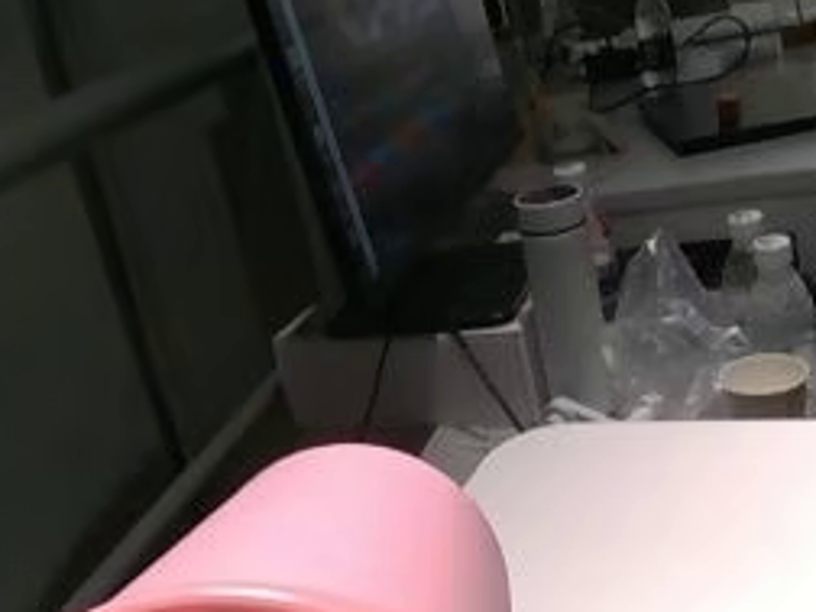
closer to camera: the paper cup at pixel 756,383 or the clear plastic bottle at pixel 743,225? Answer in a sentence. Comparing the paper cup at pixel 756,383 with the clear plastic bottle at pixel 743,225, the nearer to the camera is the paper cup.
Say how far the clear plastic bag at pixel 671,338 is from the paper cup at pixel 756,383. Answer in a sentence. The distance separating the clear plastic bag at pixel 671,338 and the paper cup at pixel 756,383 is roughly 161 millimetres.
